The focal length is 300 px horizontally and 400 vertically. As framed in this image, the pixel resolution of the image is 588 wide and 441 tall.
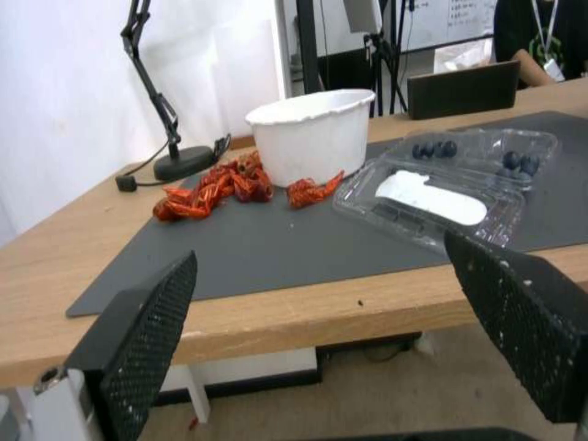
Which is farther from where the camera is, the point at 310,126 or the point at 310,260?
the point at 310,126

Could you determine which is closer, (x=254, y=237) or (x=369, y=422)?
(x=254, y=237)

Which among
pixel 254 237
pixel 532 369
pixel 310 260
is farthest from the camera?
pixel 254 237

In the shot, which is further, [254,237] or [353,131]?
[353,131]

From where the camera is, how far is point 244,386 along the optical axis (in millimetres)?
1166

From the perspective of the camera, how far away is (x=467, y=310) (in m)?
0.240

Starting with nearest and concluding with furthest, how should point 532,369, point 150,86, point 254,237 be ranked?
point 532,369 → point 254,237 → point 150,86

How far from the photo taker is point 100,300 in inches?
12.94

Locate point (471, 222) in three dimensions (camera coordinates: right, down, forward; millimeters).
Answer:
(179, -1, 291)

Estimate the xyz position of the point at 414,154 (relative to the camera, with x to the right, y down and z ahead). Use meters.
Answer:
(0.200, -0.084, 0.476)

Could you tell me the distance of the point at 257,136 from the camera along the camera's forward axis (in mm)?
487

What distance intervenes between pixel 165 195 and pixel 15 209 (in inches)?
27.23

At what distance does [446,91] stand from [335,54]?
207.8 cm

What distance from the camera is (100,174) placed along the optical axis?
2.940ft

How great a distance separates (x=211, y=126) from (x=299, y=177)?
47.8 cm

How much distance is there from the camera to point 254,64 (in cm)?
75.5

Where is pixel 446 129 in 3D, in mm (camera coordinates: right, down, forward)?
(332, -151, 628)

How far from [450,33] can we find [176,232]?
269.1cm

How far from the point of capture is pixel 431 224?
1.040 feet

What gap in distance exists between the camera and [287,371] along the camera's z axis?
1156 mm

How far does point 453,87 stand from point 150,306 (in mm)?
788

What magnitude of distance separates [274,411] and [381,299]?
97.3cm

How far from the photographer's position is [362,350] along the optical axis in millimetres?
1244
